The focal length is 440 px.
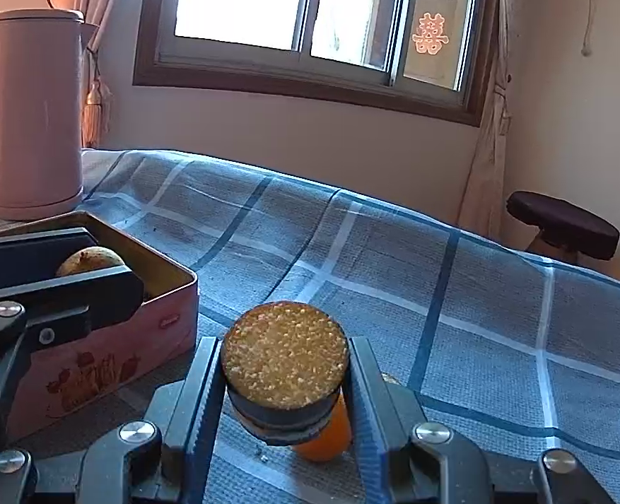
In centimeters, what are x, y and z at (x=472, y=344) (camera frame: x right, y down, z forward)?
(13.3, 7.5, 33.1)

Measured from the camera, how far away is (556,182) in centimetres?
214.8

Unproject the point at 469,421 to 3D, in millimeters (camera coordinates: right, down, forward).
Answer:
(103, 108, 250)

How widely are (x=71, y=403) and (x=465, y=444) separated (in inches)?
7.89

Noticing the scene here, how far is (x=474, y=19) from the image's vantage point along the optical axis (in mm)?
1925

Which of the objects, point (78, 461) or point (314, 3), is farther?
point (314, 3)

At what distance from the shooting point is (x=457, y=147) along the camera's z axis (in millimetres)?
2160

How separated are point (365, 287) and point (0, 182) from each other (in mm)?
391

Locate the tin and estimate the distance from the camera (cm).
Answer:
(105, 349), 20.6 cm

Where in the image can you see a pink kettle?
(13, 114)

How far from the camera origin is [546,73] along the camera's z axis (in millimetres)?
2068

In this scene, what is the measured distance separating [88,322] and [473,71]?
2.36 meters

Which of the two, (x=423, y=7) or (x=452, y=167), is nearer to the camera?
(x=423, y=7)

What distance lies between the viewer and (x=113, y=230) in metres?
0.30

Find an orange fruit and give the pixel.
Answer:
[324,435]

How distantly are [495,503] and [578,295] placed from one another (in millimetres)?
362

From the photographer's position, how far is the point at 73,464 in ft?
0.23

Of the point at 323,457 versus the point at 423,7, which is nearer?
the point at 323,457

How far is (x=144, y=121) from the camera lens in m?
1.14

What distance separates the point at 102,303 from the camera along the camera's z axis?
11.6cm
